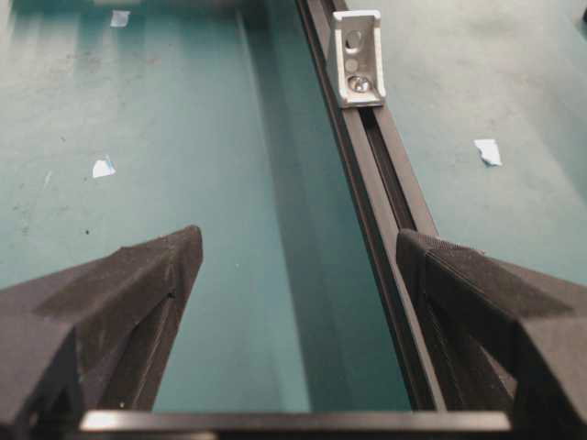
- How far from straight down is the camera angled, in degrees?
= 41
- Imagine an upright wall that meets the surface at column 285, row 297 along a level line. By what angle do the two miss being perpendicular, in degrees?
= 0
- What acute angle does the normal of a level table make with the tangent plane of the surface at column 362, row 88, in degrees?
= 84
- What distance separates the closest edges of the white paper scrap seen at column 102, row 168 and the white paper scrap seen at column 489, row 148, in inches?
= 6.6
